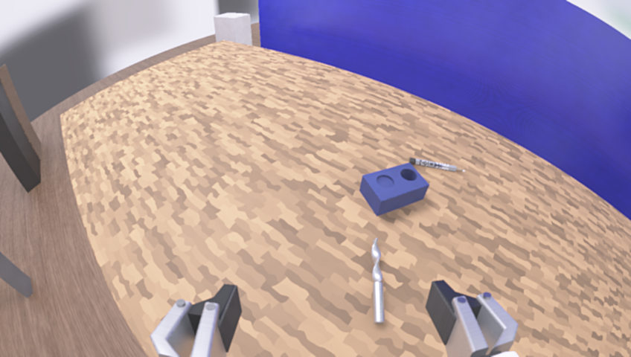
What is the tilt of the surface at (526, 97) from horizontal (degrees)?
90
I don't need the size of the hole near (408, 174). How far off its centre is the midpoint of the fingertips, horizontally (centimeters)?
22.1
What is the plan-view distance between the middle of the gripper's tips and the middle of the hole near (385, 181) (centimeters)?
19.5
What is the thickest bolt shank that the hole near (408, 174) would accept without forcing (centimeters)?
2.3
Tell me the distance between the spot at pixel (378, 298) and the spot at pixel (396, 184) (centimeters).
14.0
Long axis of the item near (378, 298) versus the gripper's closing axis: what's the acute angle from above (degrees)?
86
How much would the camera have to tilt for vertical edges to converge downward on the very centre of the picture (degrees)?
46
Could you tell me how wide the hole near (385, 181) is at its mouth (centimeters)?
2.3
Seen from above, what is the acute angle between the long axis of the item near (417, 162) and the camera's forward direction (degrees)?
79
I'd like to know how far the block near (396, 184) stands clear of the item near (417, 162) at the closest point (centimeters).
3.0
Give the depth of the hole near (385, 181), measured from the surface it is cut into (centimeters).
0.4
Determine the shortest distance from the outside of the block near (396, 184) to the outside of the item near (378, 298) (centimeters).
3.8
